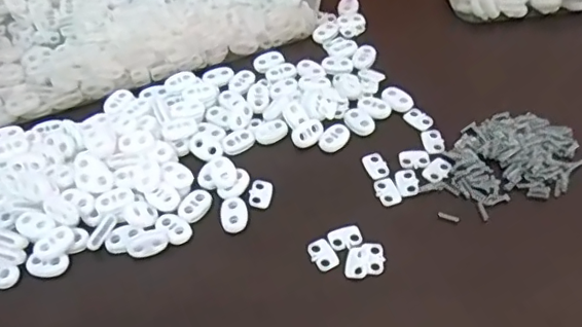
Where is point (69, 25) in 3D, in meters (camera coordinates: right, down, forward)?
(-0.170, -0.106, 0.440)

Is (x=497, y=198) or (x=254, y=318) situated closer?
(x=254, y=318)

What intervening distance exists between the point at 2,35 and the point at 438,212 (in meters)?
0.350

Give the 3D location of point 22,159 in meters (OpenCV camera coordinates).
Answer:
(-0.163, -0.002, 0.348)

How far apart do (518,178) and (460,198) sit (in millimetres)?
38

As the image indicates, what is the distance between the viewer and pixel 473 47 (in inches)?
16.96

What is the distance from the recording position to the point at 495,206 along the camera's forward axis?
33.7cm

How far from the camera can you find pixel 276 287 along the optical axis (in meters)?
0.309

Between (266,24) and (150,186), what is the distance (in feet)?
0.517

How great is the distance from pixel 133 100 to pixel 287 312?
18.0 cm

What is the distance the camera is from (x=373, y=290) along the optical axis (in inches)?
12.02

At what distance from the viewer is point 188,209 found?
0.336m

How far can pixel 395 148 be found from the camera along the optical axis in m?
0.365

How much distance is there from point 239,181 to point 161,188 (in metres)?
0.045

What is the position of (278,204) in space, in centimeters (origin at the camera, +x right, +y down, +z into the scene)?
(-0.8, 2.4, 34.2)

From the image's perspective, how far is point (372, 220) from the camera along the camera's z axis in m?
0.332

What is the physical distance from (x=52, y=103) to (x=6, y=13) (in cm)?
11.8

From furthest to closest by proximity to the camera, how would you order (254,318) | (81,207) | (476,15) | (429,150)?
(476,15) > (429,150) > (81,207) > (254,318)

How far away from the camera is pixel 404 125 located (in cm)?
37.8

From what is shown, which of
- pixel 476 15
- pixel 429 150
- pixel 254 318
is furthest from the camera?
pixel 476 15

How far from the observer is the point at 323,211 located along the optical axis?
337 millimetres

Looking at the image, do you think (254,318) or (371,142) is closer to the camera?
(254,318)

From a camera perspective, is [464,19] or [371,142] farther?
[464,19]
